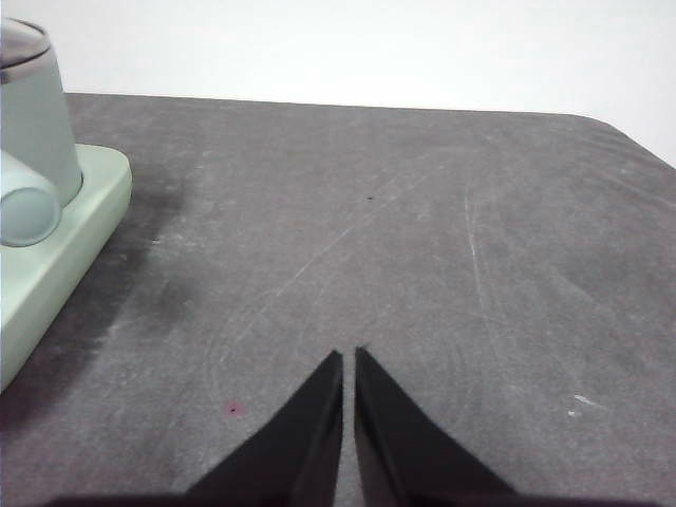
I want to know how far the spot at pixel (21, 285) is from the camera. Its depth is about 23.0 centimetres.
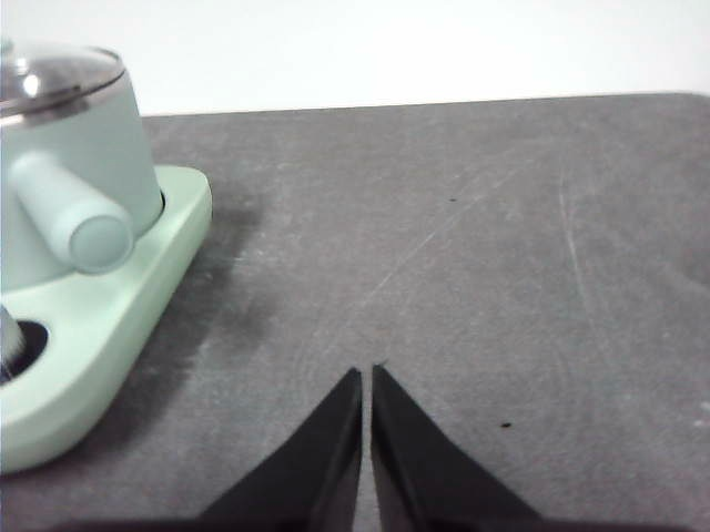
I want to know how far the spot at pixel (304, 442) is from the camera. Its depth is about 8.6 centimetres.
